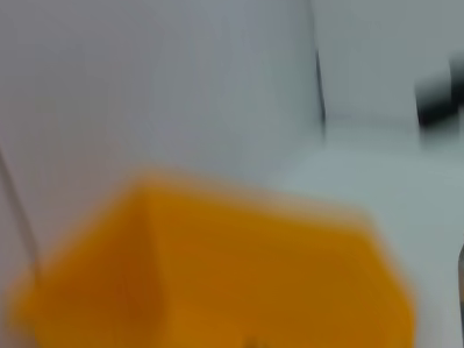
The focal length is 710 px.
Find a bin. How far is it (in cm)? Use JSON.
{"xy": [215, 326], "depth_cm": 55.7}
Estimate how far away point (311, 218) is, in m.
0.467
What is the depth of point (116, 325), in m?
0.512
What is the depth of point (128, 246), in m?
0.517
